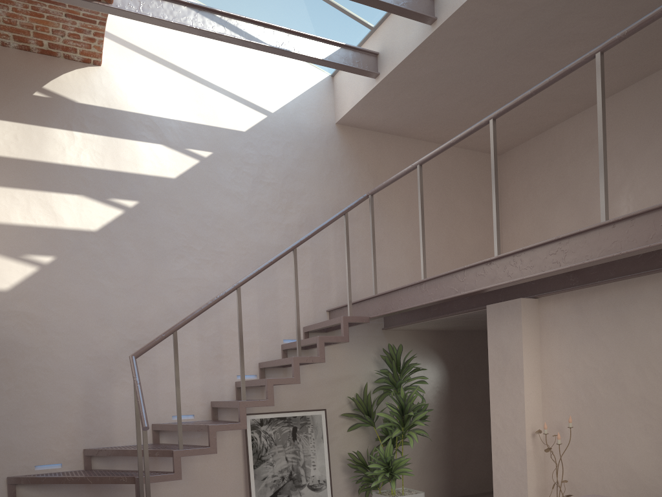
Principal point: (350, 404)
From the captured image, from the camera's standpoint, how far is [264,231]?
5.99 meters

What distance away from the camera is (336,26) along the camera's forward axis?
5.62 meters

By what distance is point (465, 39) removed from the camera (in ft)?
16.1

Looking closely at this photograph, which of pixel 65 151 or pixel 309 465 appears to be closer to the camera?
pixel 65 151

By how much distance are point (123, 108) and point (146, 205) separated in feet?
2.87

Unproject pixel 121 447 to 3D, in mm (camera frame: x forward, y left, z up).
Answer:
(5209, 2035, -375)

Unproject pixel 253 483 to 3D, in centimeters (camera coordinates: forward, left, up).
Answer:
(579, 97, -77)

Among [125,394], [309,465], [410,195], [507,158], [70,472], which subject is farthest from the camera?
[507,158]

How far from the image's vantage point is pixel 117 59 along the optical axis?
533 centimetres

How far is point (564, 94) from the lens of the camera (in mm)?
5947

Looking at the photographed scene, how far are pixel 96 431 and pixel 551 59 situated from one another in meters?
5.29

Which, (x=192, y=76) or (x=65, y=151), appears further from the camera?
(x=192, y=76)

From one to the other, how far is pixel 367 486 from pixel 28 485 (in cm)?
323

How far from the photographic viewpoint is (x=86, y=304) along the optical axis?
521cm

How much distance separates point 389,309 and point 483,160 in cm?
331

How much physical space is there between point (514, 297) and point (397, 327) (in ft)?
5.99

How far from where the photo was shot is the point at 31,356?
5.01 metres

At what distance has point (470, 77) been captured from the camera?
18.2ft

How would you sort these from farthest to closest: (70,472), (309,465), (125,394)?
(309,465), (125,394), (70,472)

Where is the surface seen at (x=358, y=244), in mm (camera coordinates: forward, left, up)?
(6513, -85, 1787)

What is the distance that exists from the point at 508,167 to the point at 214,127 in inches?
145

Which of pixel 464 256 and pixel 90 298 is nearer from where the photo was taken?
pixel 90 298

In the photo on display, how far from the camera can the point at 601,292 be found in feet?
13.5
